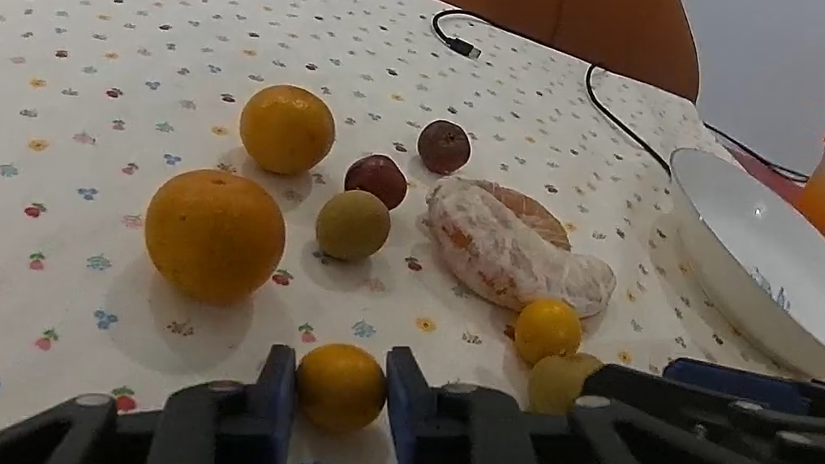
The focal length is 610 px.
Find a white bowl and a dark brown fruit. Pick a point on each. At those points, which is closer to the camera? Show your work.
White bowl: pixel (766, 267), depth ≈ 35.0 cm
Dark brown fruit: pixel (375, 176), depth ≈ 24.0 cm
Depths: 24.0 < 35.0
Closer: dark brown fruit
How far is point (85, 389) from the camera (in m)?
0.15
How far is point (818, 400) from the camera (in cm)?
15.5
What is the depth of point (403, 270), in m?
0.23
